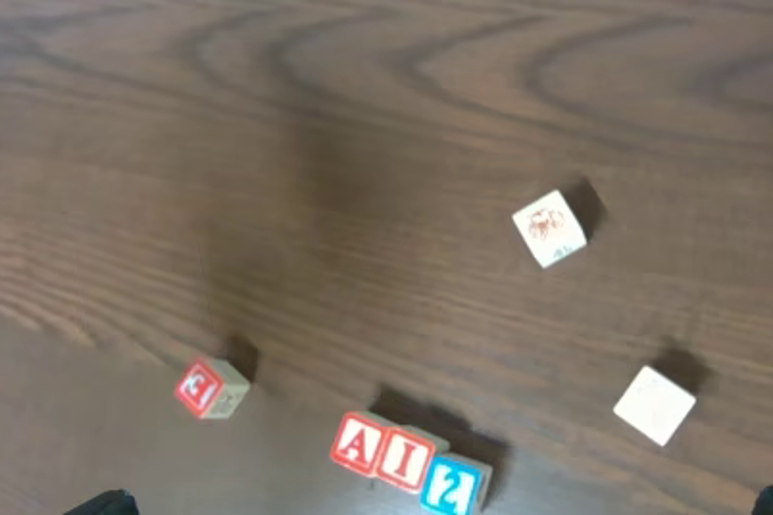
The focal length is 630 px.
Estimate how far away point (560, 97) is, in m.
0.395
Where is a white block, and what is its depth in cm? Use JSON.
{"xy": [654, 406], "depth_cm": 32.0}
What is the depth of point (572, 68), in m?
0.395
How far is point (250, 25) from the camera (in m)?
0.485
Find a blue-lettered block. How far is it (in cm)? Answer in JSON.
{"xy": [456, 481], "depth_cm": 34.5}
